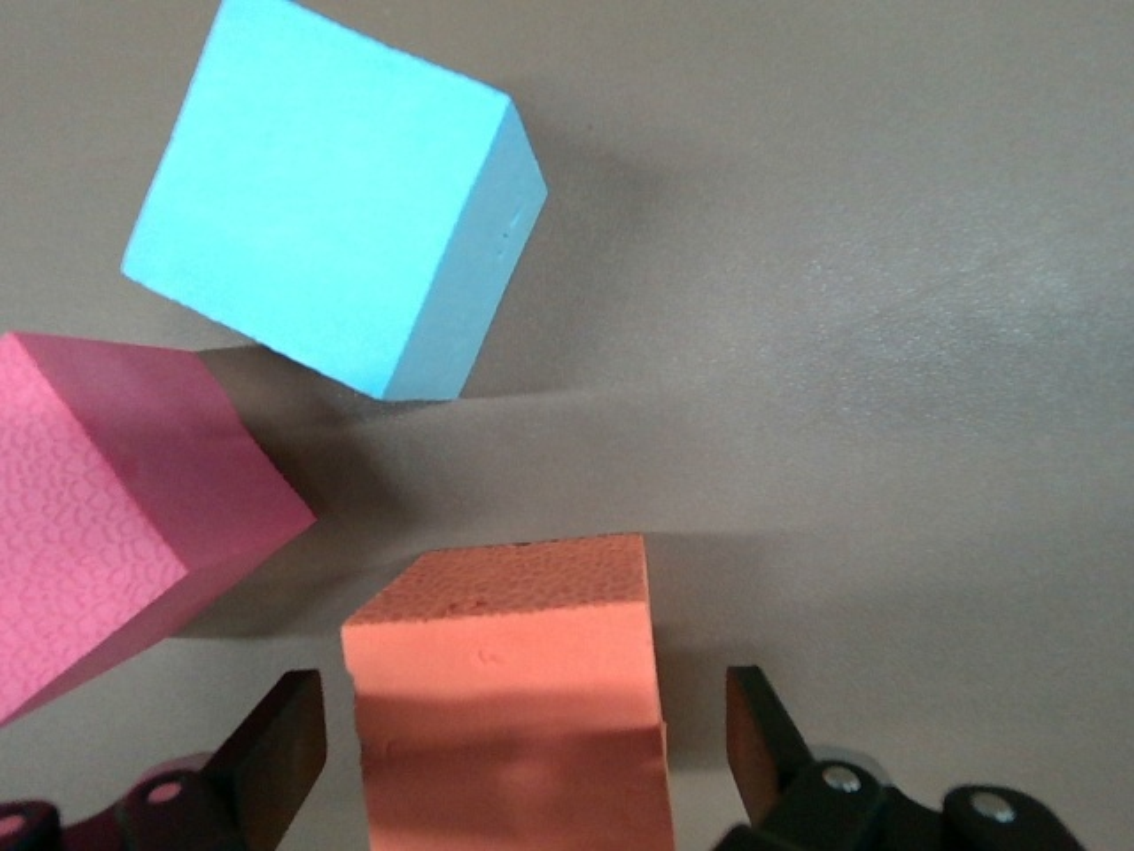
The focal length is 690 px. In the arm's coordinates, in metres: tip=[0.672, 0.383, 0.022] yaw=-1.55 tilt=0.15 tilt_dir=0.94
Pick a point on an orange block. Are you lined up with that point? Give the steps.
Orange block: pixel (505, 694)
Going straight down, the gripper lands at: (525, 678)
Error right in the image ≈ 0.003 m
Error up in the image ≈ 0.012 m (as if seen from straight overhead; perspective puts the point's pixel below the landing spot)
Image right, in the arm's axes = (cos(yaw), sin(yaw)) = (cos(-1.55), sin(-1.55)) = (0.021, -1.000)
Image up, in the arm's axes = (-sin(yaw), cos(yaw)) = (1.000, 0.021)
Move = error right × image right + error up × image up = 0.003 × (0.021, -1.000) + 0.012 × (1.000, 0.021) = (0.012, -0.003) m
Goal = tip + move = (0.672, 0.383) + (0.012, -0.003) = (0.684, 0.380) m
Distance to move = √(0.012² + (-0.003)²) = 0.012 m
Lined up (within 0.02 m)? 0.012 < 0.02, so yes
